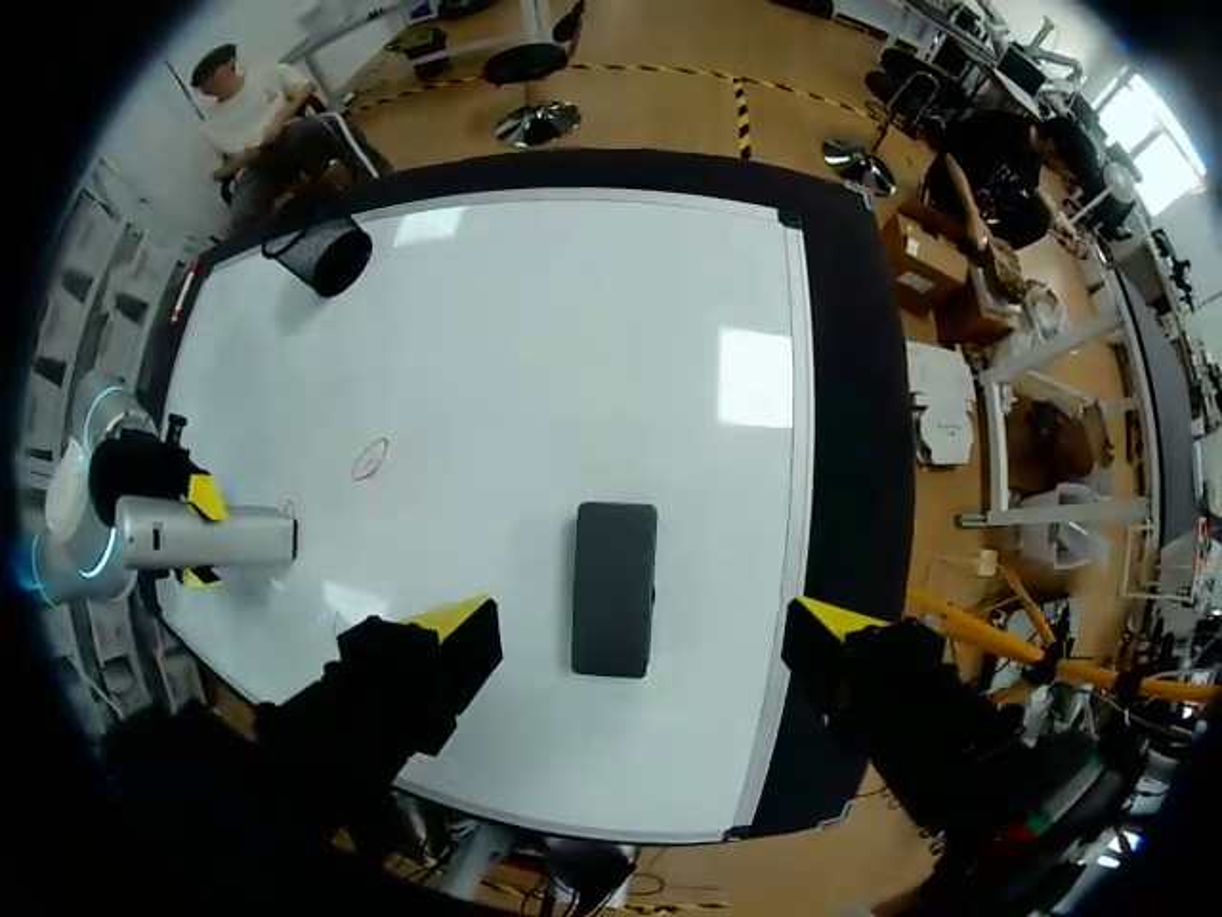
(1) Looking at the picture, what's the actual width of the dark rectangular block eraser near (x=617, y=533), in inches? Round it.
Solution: 2 inches
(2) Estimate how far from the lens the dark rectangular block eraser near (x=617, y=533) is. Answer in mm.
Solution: 239 millimeters
